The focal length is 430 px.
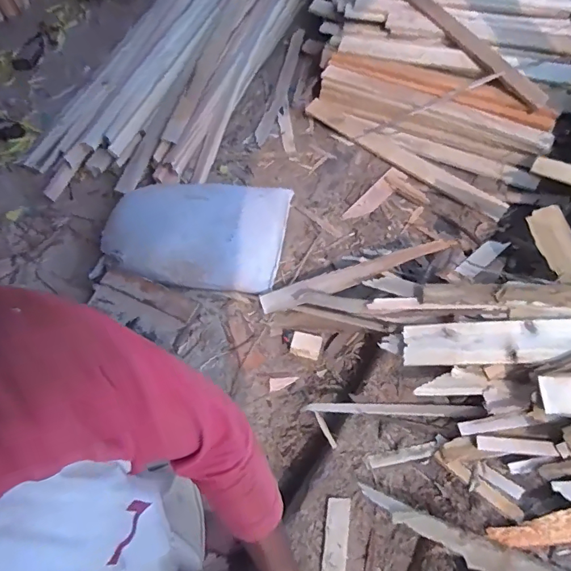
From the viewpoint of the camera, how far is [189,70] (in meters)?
2.317

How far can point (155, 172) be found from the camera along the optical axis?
2.094 m

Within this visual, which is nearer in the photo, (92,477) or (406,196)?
(92,477)

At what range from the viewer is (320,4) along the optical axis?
231.2 centimetres

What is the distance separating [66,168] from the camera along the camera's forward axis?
2.232m

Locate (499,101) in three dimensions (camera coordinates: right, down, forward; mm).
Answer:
(991, -849, 2010)

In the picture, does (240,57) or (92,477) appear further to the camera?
(240,57)

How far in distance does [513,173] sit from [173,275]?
63.35 inches

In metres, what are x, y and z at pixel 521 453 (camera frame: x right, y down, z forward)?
(0.564, 0.401, 1.037)

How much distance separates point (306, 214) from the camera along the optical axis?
1975mm

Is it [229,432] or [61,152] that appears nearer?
[229,432]

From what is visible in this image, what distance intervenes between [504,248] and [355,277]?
54.1cm

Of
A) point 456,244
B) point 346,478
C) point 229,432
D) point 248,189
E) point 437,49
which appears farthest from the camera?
point 437,49

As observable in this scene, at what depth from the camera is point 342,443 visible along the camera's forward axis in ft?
3.976

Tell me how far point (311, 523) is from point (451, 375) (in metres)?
0.531

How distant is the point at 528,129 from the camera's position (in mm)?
1925

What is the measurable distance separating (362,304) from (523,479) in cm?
62.8

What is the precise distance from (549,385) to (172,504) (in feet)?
2.929

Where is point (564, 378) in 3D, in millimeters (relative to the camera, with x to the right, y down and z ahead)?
(652, 218, 1017)

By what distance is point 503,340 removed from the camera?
3.840 ft

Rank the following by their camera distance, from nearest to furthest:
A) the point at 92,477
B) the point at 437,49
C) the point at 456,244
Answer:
the point at 92,477 < the point at 456,244 < the point at 437,49

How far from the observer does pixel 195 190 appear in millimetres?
1976

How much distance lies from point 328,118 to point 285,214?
0.669 meters
